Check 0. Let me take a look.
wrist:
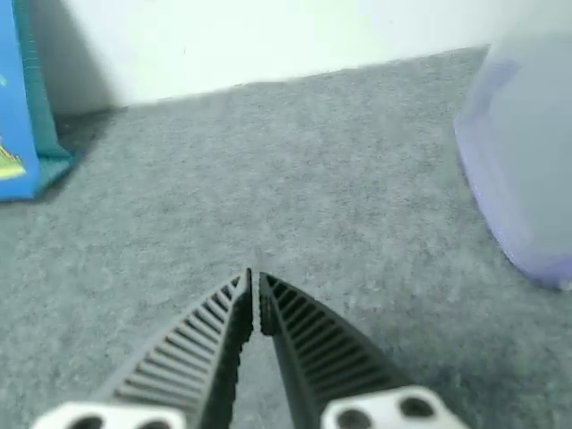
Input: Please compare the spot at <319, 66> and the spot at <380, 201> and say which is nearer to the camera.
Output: spot at <380, 201>
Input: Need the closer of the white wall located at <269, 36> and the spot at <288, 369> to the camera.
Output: spot at <288, 369>
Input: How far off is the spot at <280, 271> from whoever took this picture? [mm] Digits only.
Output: 256
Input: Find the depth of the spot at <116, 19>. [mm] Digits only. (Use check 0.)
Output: 365
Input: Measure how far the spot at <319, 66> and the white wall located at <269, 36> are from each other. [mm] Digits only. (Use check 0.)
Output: 55
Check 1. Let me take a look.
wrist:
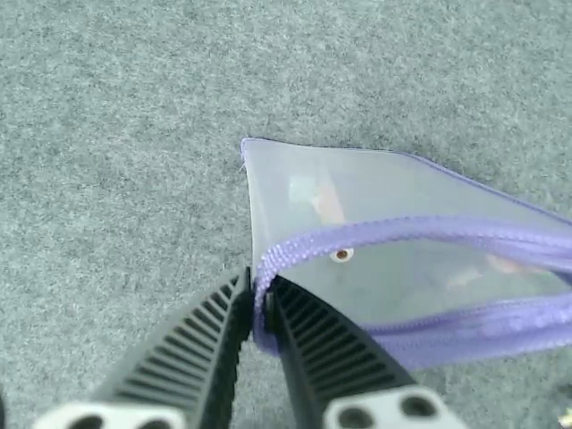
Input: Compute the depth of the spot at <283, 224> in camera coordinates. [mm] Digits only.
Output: 273
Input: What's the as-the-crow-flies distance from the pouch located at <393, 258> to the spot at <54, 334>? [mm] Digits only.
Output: 232
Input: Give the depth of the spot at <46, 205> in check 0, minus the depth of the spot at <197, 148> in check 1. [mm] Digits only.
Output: 49
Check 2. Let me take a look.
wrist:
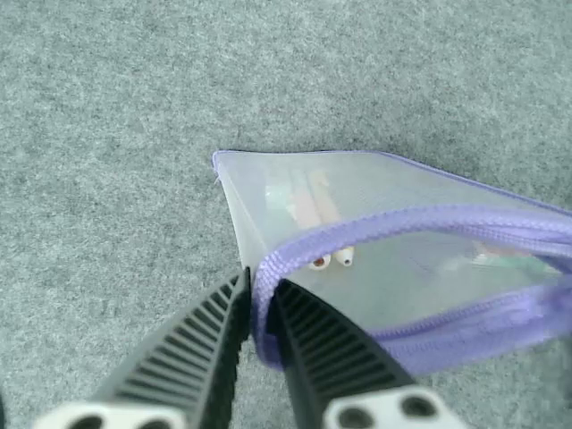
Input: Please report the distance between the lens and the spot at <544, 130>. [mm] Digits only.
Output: 295
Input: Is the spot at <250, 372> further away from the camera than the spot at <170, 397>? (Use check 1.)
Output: Yes
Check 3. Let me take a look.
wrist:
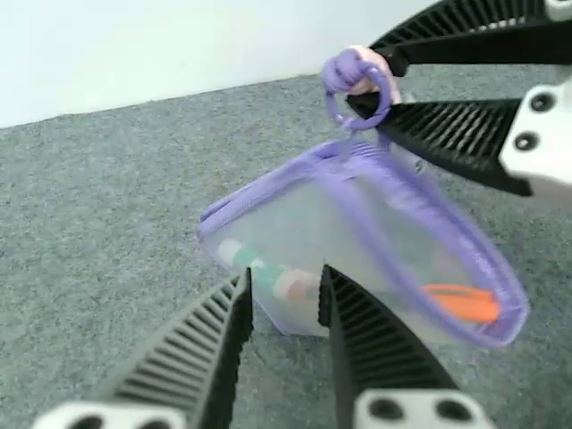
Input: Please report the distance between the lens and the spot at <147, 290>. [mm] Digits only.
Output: 339
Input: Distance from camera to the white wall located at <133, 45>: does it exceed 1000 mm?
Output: No
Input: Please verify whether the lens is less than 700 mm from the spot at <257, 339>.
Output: Yes
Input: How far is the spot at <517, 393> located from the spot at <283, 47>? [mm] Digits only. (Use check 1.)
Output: 309
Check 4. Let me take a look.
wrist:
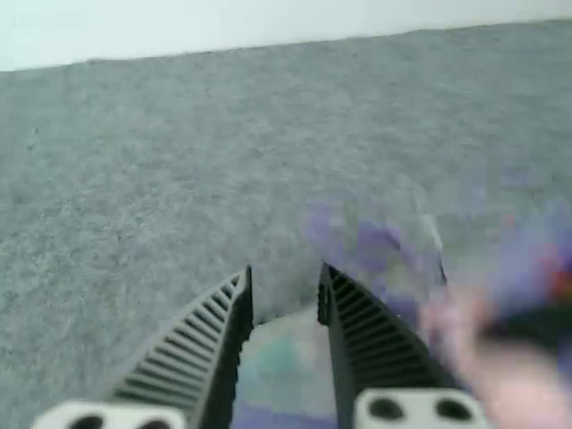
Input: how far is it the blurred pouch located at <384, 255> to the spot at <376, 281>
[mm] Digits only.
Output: 24
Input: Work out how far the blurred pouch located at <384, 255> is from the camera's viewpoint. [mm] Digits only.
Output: 320
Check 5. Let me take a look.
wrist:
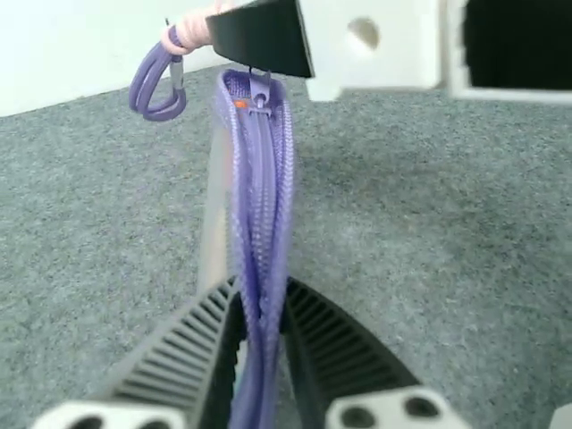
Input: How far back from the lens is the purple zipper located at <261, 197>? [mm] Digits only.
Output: 119
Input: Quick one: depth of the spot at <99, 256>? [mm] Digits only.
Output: 304
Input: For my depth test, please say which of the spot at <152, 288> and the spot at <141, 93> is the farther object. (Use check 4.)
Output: spot at <141, 93>
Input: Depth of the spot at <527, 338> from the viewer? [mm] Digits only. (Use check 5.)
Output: 287
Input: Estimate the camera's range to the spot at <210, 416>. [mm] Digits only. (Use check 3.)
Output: 79
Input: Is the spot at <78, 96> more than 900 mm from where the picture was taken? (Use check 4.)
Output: No
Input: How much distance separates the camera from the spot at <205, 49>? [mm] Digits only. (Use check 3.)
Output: 457
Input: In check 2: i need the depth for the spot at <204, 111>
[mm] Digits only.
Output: 273
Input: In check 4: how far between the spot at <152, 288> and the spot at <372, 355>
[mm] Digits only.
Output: 229
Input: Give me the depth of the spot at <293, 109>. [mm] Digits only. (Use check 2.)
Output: 281
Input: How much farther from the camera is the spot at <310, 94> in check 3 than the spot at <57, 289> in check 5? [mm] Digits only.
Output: 165
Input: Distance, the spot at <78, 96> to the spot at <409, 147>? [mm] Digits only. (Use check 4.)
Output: 309
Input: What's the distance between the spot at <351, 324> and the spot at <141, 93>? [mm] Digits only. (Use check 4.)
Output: 341
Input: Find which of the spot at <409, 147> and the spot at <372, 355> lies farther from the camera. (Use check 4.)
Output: spot at <409, 147>
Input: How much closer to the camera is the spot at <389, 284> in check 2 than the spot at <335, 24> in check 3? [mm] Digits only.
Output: 222
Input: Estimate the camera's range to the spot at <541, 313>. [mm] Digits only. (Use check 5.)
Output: 303
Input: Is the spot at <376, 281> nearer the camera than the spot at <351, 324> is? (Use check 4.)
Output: No
